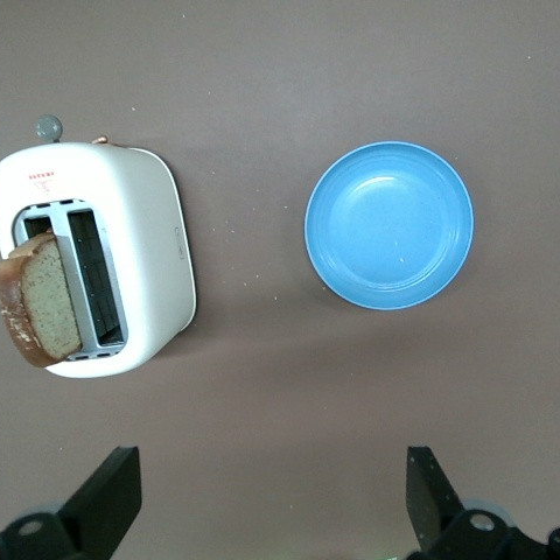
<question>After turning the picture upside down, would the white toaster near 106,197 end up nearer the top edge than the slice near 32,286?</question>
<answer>no</answer>
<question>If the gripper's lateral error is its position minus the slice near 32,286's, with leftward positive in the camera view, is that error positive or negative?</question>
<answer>negative</answer>
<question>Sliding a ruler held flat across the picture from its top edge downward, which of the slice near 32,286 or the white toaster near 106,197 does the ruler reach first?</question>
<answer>the white toaster</answer>
